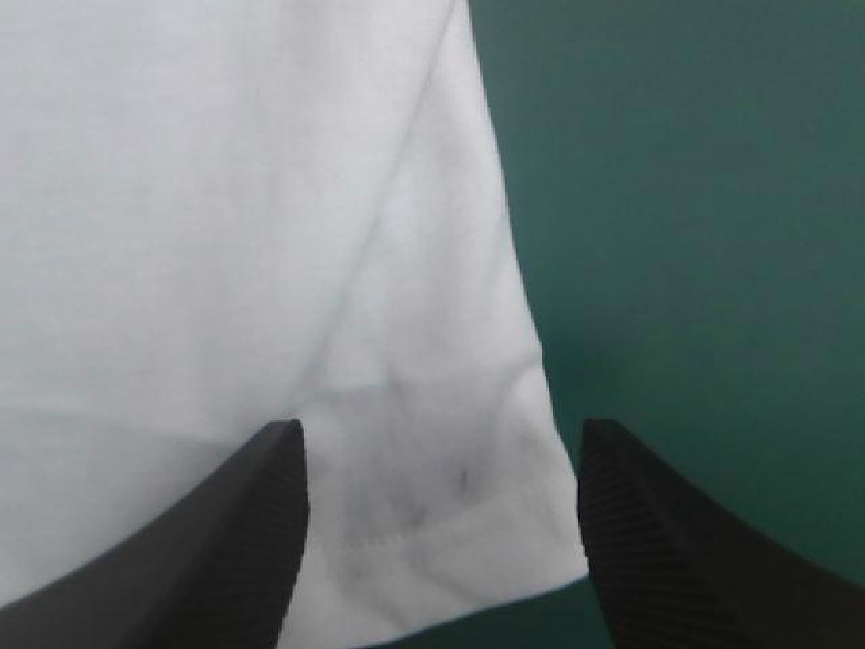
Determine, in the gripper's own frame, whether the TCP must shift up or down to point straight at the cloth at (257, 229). up
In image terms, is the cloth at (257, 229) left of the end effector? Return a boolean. True
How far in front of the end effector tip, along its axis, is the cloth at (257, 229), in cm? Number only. 3.8
